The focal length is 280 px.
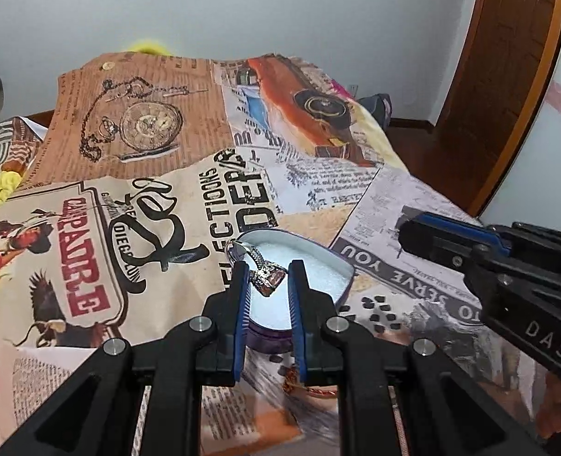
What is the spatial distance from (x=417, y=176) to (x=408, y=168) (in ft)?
0.252

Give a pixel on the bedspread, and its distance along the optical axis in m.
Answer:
(159, 122), 0.496 m

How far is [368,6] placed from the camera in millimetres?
1191

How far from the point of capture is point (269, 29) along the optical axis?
118.7cm

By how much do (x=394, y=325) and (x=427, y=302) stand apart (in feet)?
0.155

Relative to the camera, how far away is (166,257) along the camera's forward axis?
0.237 m

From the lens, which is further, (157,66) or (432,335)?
(157,66)

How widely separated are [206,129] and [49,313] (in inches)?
16.40

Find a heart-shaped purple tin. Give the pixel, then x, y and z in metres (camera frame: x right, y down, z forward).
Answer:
(329, 265), at (0.040, 0.031, 0.231)

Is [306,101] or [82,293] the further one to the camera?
[306,101]

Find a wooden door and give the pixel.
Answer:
(509,39)

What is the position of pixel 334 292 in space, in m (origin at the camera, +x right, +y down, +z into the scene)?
(0.041, 0.049, 0.208)

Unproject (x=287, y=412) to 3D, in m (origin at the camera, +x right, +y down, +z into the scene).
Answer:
(0.006, 0.121, 0.158)

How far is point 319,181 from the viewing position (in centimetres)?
34.3

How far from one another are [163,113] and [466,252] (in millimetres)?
566

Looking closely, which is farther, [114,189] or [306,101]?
[306,101]

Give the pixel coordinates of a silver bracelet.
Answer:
(264, 277)

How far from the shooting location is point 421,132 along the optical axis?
197.6cm

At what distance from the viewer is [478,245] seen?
0.350 ft

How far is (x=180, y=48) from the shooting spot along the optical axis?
1123mm

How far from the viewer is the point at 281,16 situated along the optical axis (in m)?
1.146
